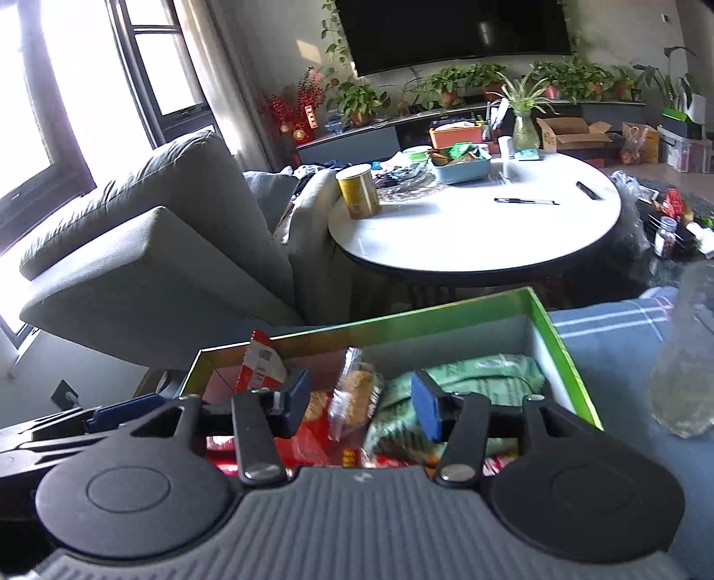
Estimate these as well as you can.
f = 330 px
**Question:** Could you estimate how far point 610,214 is from the camera?
a: 29.3 in
b: 20.9 in
**Answer:** b

**Question:** How far is it from point 290,314 over to point 309,231?
a: 13.8 in
b: 25.6 in
c: 7.4 in
**Answer:** c

**Question:** Estimate the real-world distance between point 520,57 and point 242,557.
a: 166.7 in
b: 271.9 in
c: 102.2 in
**Answer:** c

**Question:** Which one is closer to the lens, point 242,557 or point 290,314, in this image?
a: point 290,314
b: point 242,557
**Answer:** b

**Question:** How much distance separates the camera from point 520,57?
a: 64.8 in
b: 31.1 in
c: 44.9 in
d: 21.6 in
**Answer:** a

